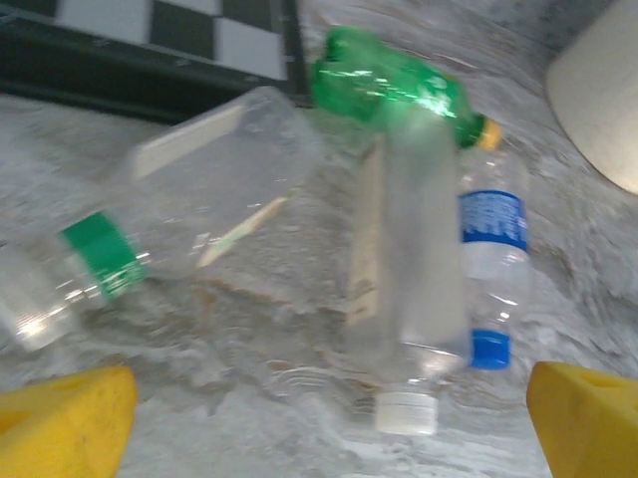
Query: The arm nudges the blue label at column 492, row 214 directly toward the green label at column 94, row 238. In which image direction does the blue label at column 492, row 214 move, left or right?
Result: Left.
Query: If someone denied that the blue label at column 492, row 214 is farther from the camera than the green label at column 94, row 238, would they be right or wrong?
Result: Wrong.
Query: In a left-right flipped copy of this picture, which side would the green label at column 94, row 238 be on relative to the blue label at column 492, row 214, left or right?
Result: Right.
